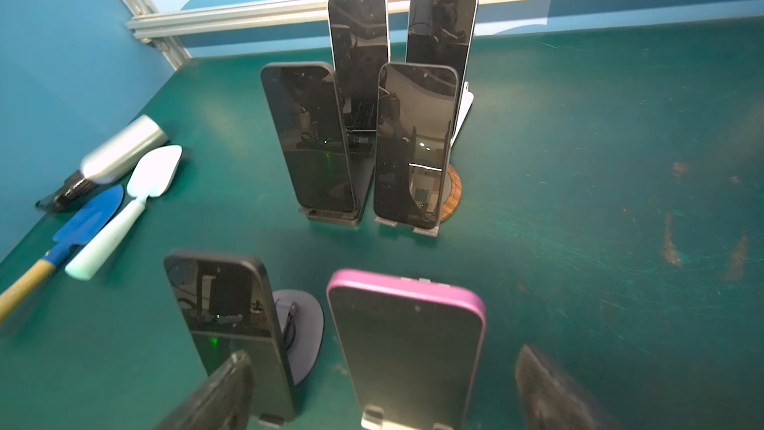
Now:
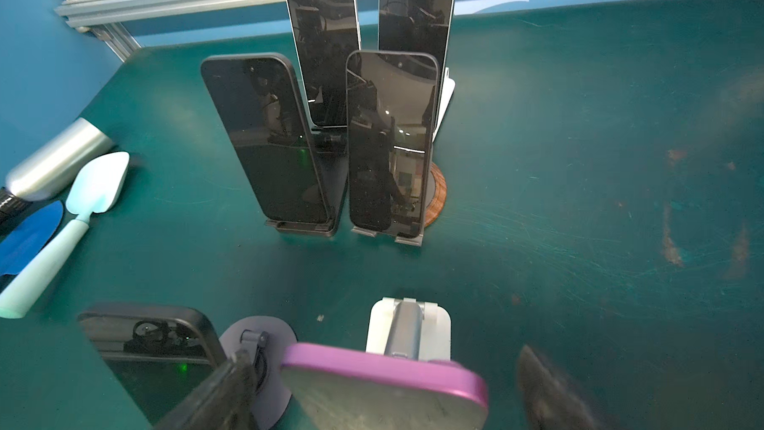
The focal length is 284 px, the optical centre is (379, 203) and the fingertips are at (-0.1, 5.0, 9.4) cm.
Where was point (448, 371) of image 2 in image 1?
[459, 292]
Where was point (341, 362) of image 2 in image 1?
[375, 283]
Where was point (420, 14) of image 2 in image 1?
[443, 34]
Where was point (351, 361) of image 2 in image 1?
[382, 283]
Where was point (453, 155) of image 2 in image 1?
[469, 160]
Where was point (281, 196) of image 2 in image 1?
[314, 186]
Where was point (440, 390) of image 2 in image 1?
[450, 303]
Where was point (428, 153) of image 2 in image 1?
[446, 156]
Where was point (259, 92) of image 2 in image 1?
[294, 99]
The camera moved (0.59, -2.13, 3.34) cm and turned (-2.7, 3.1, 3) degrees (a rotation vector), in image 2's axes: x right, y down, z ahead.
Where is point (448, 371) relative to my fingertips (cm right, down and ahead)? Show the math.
In image 1: (459, 292)
Lens distortion: small
Without the rotation = (459, 292) rotated by (2.7, -3.1, -3) degrees = (446, 273)
Shift in y = 273 - 371 = -98 px
Pixels from centre = 273 - 203 = 70 px
Depth = (focal length * move down - pixels from centre * move ahead) / shift = (284 * (-2.13) - 70 * 3.34) / (-98) = (-604.92 - 233.8) / (-98) = -838.72 / (-98) = 8.6 cm
Right of the camera ≈ 2.1 cm
Down from the camera ≈ 4.7 cm
Offset = (right, down, depth) - fingertips = (2.1, 4.7, 8.6) - (-0.1, 5.0, 9.4) = (2.2, -0.3, -0.8) cm
Between the fingers? maybe
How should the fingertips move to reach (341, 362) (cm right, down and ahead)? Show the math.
In image 1: (375, 283)
Lens distortion: small
Without the rotation = (375, 283) rotated by (2.7, -3.1, -3) degrees = (364, 269)
Shift in y = 269 - 362 = -93 px
Pixels from centre = 269 - 203 = 66 px
Depth = (focal length * move down - pixels from centre * move ahead) / shift = (284 * (-2.13) - 66 * 3.34) / (-93) = (-604.92 - 220.44) / (-93) = -825.36 / (-93) = 8.9 cm
Right of the camera ≈ -1.2 cm
Down from the camera ≈ 4.7 cm
Offset = (right, down, depth) - fingertips = (-1.2, 4.7, 8.9) - (-0.1, 5.0, 9.4) = (-1.1, -0.3, -0.5) cm
Between the fingers? yes
